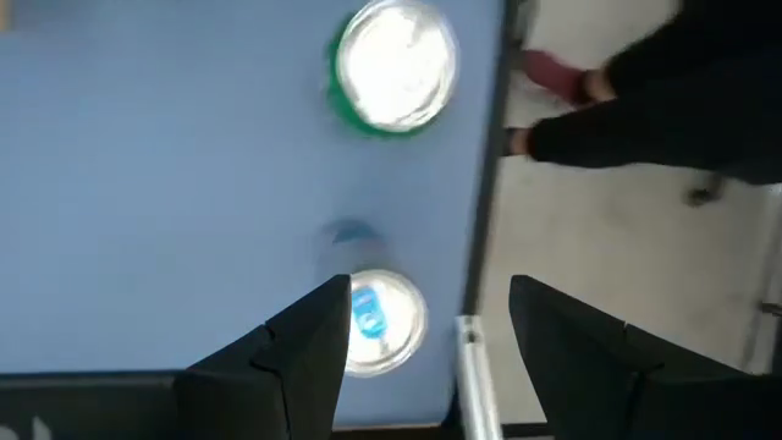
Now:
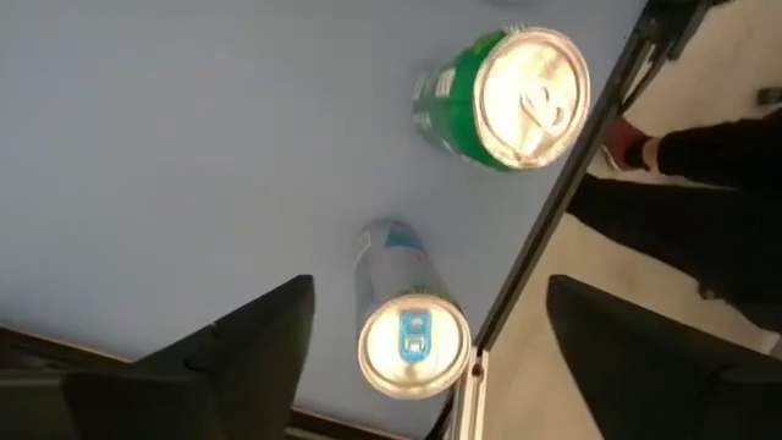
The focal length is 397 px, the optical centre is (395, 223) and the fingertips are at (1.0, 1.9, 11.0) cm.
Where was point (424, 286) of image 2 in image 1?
[366, 265]
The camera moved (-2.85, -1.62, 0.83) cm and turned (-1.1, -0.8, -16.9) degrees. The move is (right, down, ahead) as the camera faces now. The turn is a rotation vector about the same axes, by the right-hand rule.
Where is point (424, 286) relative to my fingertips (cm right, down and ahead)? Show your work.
Same point in image 1: (366, 265)
Lens distortion: small
Corrected for the turn = (366, 265) rotated by (1.1, 0.8, 16.9) degrees = (362, 248)
Disparity in x = 362 - 424 = -62 px
Pixels from centre = 362 - 395 = -33 px
Depth = (focal length × move right - pixels from centre × move ahead) / disparity = (397 × (-2.85) - (-33) × 0.83) / (-62) = (-1131.45 - (-27.39)) / (-62) = -1104.06 / (-62) = 17.8 cm
Right of the camera = (x - centre x) × depth / focal length = (424 - 395) × 17.8 / 397 = 1.3 cm
Down from the camera = (y - centre y) × depth / focal length = (286 - 223) × 17.8 / 397 = 2.8 cm
Offset = (right, down, depth) - fingertips = (1.3, 2.8, 17.8) - (1.0, 1.9, 11.0) = (0.3, 0.9, 6.8) cm
If I closed now, would that point be between the fingertips? no
